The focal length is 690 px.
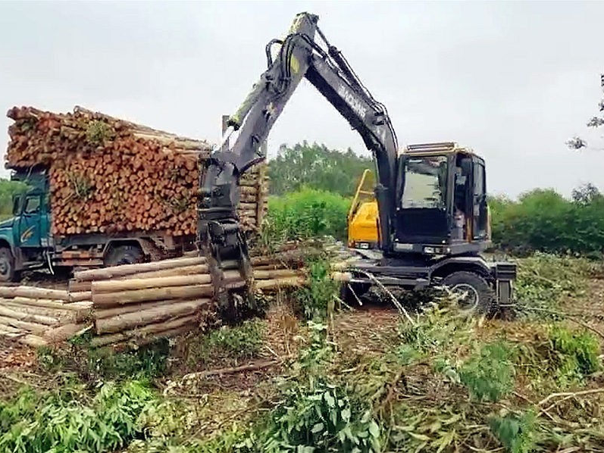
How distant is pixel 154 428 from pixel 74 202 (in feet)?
27.2

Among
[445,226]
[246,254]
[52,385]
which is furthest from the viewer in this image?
[445,226]

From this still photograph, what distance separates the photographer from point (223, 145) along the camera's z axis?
758 cm

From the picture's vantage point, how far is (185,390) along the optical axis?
5578mm

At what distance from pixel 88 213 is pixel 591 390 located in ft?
31.3

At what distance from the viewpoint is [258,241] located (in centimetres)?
802

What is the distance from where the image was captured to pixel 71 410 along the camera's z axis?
4.84 m

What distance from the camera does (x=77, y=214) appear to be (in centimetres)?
1213

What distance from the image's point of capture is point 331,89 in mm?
9446

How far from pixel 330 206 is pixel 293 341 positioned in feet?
47.9

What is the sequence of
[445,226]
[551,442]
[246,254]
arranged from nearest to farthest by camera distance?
[551,442] → [246,254] → [445,226]

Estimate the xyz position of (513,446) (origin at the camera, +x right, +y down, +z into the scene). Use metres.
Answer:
(1.13, 1.17, 3.67)

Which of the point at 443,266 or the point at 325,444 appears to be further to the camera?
the point at 443,266

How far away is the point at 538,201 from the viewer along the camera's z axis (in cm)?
2061

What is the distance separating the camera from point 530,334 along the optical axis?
6681 millimetres

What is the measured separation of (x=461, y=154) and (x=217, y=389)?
524cm

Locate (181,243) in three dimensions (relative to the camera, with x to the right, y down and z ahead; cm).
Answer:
(-198, 28, 1130)

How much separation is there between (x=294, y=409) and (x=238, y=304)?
2661 mm

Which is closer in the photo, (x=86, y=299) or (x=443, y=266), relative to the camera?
(x=86, y=299)

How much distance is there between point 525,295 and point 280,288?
5.73 m

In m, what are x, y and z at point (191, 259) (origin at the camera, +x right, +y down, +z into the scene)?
(-1.07, 0.32, 6.64)

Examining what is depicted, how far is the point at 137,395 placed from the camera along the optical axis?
17.1 ft

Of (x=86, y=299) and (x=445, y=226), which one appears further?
(x=445, y=226)
